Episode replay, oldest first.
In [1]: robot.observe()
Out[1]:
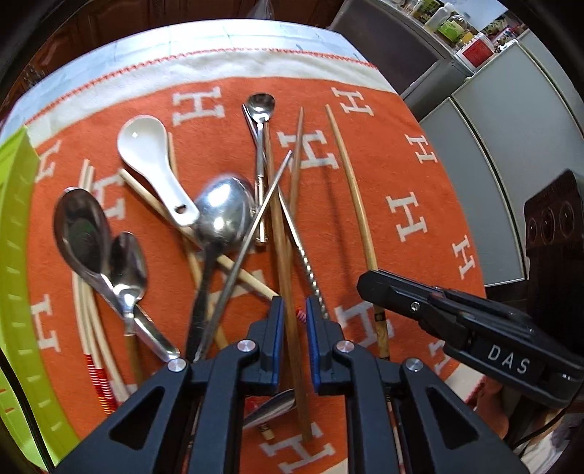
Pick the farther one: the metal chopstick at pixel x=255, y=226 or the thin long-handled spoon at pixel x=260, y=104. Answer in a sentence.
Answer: Of the metal chopstick at pixel x=255, y=226 and the thin long-handled spoon at pixel x=260, y=104, the one farther from the camera is the thin long-handled spoon.
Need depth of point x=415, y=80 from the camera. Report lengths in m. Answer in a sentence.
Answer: The scene depth at point x=415, y=80 is 0.469 metres.
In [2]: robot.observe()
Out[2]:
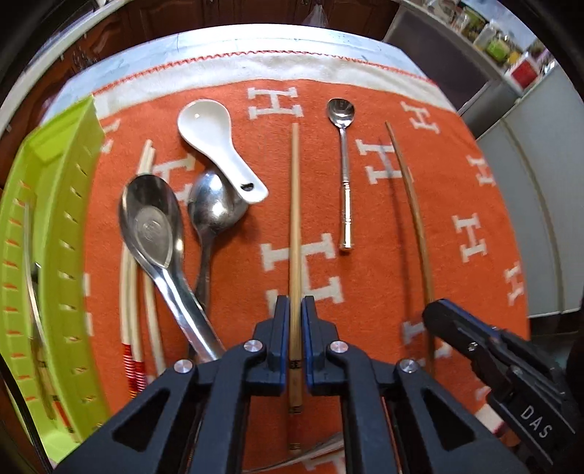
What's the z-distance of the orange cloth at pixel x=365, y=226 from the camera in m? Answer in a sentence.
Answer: Judging by eye, the orange cloth at pixel x=365, y=226 is 0.149 metres from the camera.
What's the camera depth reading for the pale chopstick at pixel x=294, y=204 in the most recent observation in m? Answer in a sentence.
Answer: The range from the camera to the pale chopstick at pixel x=294, y=204 in the most recent observation is 0.141 metres.
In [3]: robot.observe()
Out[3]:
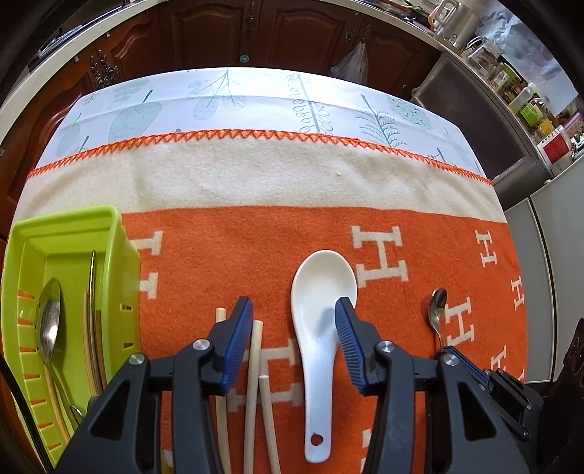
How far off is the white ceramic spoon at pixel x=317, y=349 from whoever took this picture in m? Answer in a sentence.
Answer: The estimated depth of the white ceramic spoon at pixel x=317, y=349 from the camera is 0.118 metres.
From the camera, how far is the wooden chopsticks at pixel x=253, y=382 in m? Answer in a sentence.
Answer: In camera coordinates, the wooden chopsticks at pixel x=253, y=382 have a depth of 0.111 metres.
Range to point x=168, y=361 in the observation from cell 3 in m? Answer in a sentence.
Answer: Relative to the camera, point x=168, y=361 in the observation from cell 3 sits at a depth of 0.070 metres.
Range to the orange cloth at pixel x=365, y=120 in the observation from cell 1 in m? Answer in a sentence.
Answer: Judging by eye, the orange cloth at pixel x=365, y=120 in the observation from cell 1 is 0.215 metres from the camera.
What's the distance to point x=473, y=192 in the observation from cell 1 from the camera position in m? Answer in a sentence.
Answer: Judging by eye, point x=473, y=192 in the observation from cell 1 is 0.456 metres from the camera.
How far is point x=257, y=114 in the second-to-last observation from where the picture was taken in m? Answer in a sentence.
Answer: From where the picture was taken, point x=257, y=114 in the second-to-last observation is about 0.161 metres away.
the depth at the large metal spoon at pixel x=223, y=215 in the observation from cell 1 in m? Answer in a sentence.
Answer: Judging by eye, the large metal spoon at pixel x=223, y=215 in the observation from cell 1 is 0.137 metres from the camera.
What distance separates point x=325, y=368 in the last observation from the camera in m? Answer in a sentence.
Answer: Looking through the camera, point x=325, y=368 in the last observation is about 0.110 metres away.
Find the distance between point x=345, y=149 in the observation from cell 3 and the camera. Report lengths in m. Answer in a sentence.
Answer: The camera sees point x=345, y=149 in the observation from cell 3 at a depth of 0.183 metres.
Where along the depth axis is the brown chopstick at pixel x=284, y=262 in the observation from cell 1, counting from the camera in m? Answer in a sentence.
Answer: The brown chopstick at pixel x=284, y=262 in the observation from cell 1 appears at a camera distance of 0.142 metres.
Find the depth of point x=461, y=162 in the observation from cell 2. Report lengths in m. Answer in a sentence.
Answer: Point x=461, y=162 in the observation from cell 2 is at a depth of 0.194 metres.
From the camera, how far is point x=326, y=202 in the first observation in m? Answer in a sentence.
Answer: Judging by eye, point x=326, y=202 in the first observation is 0.172 metres from the camera.
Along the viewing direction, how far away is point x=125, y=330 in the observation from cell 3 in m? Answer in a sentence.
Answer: From where the picture was taken, point x=125, y=330 in the observation from cell 3 is about 0.085 metres away.
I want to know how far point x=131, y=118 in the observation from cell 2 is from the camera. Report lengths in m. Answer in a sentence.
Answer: Point x=131, y=118 in the observation from cell 2 lies at roughly 0.145 metres from the camera.
